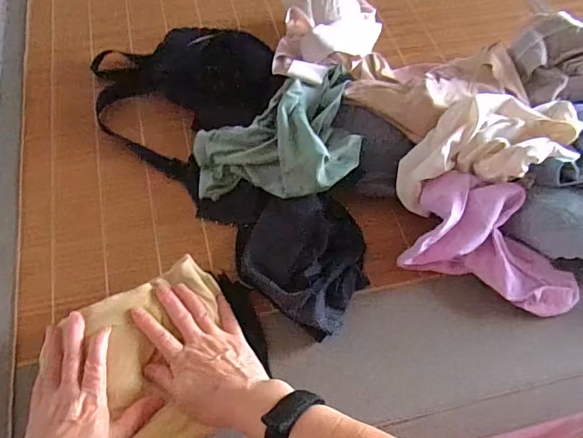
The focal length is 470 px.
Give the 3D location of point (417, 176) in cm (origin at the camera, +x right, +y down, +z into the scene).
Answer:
(15.1, -5.1, 57.0)

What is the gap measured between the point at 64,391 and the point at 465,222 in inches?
17.49

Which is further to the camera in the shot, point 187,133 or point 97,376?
point 187,133

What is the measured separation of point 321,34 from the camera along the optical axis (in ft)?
2.099

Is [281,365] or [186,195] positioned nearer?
[281,365]

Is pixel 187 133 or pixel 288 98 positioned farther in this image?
pixel 187 133

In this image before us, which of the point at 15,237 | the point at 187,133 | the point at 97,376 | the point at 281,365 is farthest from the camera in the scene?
the point at 187,133

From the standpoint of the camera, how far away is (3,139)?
24.60 inches

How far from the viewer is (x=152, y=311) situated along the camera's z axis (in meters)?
0.462

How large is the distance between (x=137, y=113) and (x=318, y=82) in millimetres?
261

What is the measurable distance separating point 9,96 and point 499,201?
67.4 centimetres

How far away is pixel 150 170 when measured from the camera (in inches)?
24.28

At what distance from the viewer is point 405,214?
0.582 m

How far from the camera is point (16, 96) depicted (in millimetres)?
666

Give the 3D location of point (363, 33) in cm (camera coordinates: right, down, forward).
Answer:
(11.1, -28.5, 72.3)

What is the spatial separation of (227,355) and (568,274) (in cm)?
40.1

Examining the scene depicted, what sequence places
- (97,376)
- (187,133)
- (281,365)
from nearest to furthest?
(97,376)
(281,365)
(187,133)

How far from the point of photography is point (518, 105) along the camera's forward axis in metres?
0.587

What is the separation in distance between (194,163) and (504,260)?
0.395m

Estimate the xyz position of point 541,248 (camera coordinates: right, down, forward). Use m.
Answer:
(0.288, 0.034, 0.549)

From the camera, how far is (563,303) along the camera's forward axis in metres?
0.537

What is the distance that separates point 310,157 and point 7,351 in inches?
15.23

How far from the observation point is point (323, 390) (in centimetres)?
48.0
